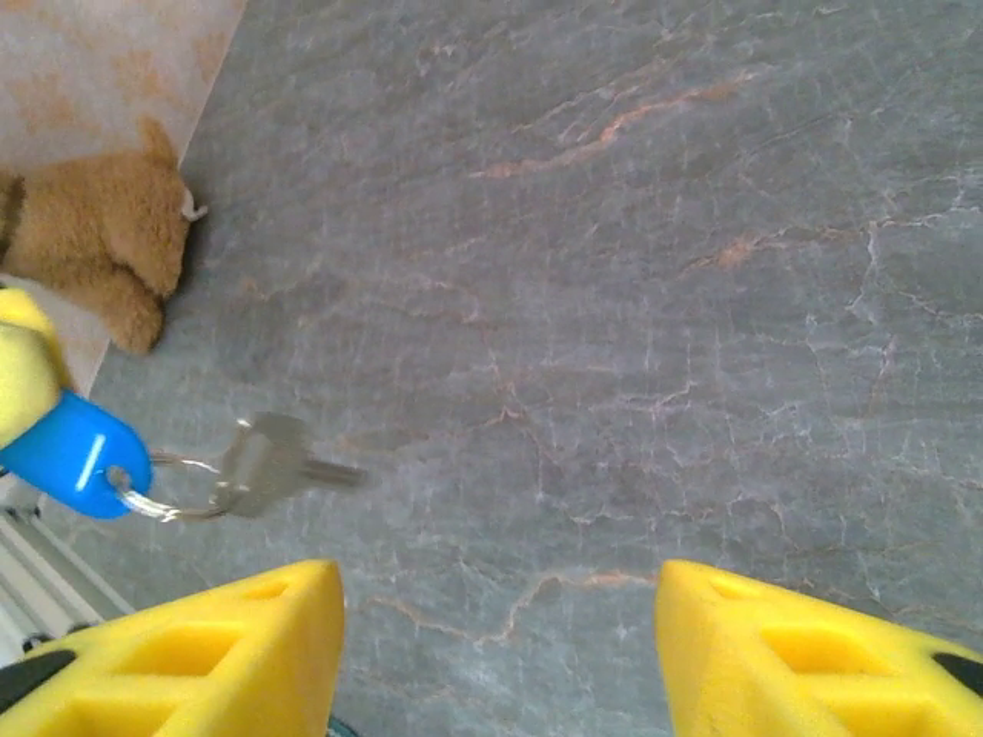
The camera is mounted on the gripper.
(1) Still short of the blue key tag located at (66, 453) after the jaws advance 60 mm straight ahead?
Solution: no
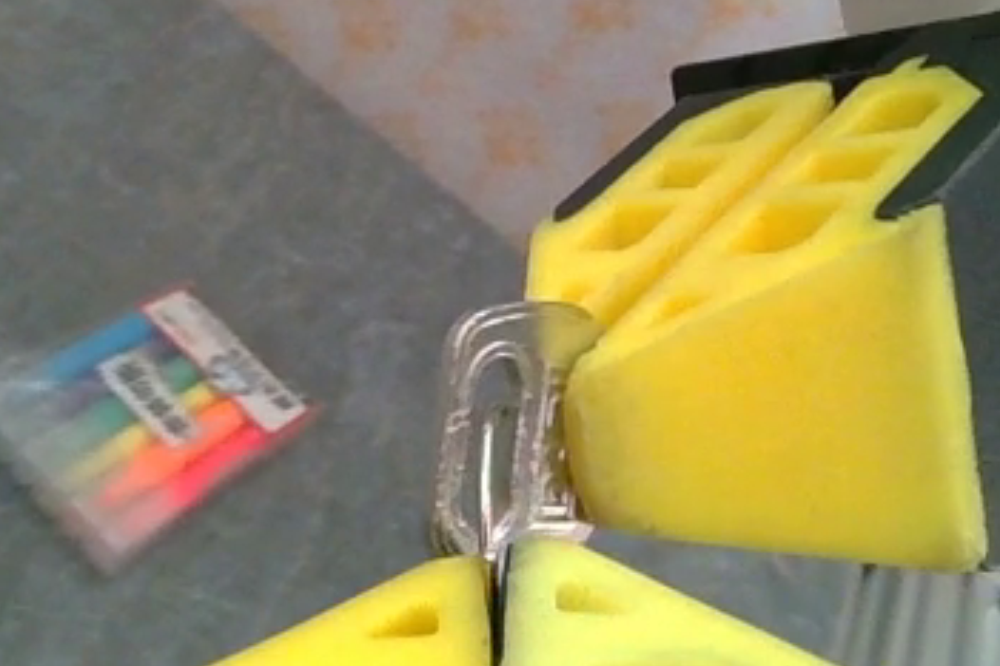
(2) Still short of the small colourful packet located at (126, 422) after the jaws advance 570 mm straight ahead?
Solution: no
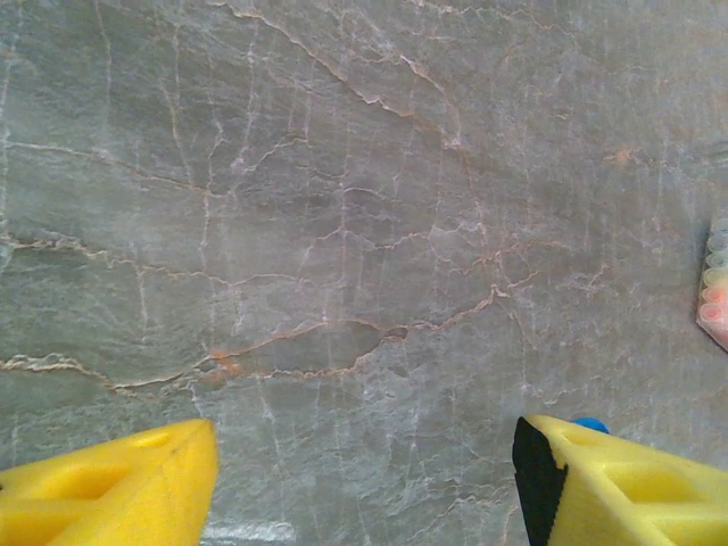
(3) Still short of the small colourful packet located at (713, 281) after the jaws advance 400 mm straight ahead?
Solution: no
